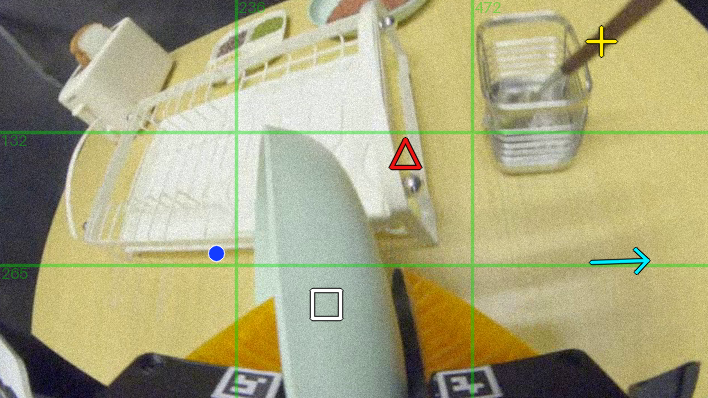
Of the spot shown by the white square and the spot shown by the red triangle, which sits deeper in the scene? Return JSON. {"answer": "spot shown by the red triangle"}
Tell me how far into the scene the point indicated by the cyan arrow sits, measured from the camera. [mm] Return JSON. {"answer_mm": 181}
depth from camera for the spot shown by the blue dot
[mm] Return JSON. {"answer_mm": 356}
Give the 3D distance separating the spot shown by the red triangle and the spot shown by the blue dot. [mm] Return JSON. {"answer_mm": 223}
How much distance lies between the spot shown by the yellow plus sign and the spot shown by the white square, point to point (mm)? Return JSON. {"answer_mm": 211}
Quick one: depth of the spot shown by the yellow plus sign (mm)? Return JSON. {"answer_mm": 155}
